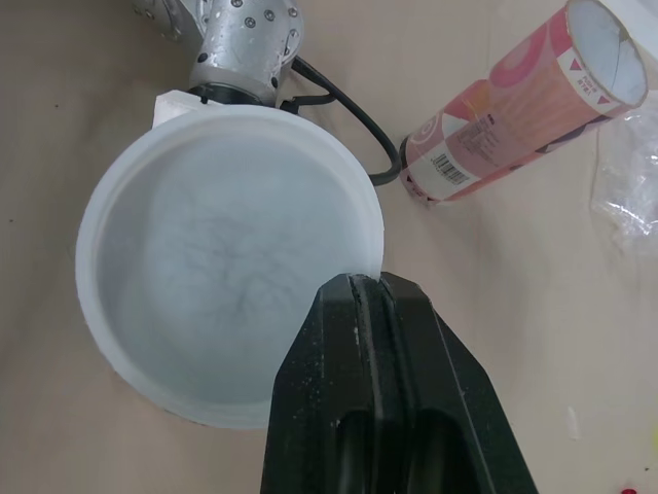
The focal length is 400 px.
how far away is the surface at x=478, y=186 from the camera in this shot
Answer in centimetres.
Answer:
approx. 28.1 cm
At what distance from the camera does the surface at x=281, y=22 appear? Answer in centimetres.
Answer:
approx. 20.1 cm
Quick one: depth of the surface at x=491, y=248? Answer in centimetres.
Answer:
approx. 34.8 cm
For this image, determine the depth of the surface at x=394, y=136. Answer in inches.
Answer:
approx. 12.8 in
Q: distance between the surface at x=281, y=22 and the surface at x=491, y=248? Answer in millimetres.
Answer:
approx. 248 mm
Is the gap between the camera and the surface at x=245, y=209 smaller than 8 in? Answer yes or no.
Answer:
yes
